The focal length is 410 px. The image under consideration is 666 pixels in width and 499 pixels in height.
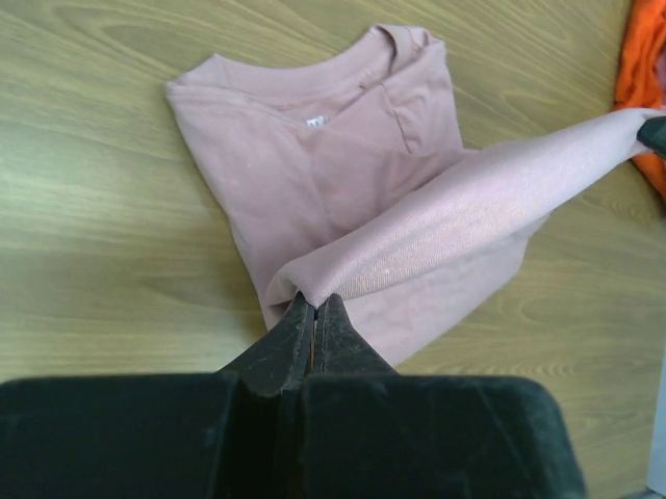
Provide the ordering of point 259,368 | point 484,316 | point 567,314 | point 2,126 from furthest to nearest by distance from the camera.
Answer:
point 567,314
point 484,316
point 2,126
point 259,368

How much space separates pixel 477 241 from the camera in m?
0.176

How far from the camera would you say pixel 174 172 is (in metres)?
0.257

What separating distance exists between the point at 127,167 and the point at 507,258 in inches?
13.36

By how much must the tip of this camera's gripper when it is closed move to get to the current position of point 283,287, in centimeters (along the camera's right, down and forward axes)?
(-1.4, -0.4, 0.7)

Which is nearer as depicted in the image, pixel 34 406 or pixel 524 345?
pixel 34 406

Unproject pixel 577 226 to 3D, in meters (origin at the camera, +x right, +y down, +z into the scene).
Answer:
(0.290, -0.035, 0.485)

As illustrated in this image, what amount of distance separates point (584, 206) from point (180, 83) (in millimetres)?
466

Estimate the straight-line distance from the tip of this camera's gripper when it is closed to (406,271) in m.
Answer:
0.035

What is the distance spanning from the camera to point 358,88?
320mm

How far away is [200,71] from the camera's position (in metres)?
0.260

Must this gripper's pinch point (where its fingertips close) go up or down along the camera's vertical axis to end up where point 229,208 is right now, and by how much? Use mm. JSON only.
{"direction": "up", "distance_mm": 47}

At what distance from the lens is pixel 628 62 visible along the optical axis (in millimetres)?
492

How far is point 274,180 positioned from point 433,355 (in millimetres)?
220

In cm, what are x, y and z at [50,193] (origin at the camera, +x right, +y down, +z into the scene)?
(-16.0, -3.4, 22.6)

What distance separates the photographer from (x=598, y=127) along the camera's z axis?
0.723ft

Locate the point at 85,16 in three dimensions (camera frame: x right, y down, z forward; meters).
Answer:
(-0.142, -0.136, 0.229)

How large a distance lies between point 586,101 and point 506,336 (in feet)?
0.979

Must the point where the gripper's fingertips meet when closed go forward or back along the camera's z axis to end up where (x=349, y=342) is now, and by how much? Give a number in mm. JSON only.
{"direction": "back", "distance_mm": 55}

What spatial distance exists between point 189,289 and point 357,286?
16.3cm

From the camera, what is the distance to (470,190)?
170 millimetres

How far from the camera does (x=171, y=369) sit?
0.264m

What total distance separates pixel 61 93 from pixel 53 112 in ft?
0.040

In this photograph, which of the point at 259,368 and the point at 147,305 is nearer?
the point at 259,368

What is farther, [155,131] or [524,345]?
[524,345]

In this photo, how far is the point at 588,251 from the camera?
50.2cm

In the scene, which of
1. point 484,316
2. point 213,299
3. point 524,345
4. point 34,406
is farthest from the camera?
point 524,345
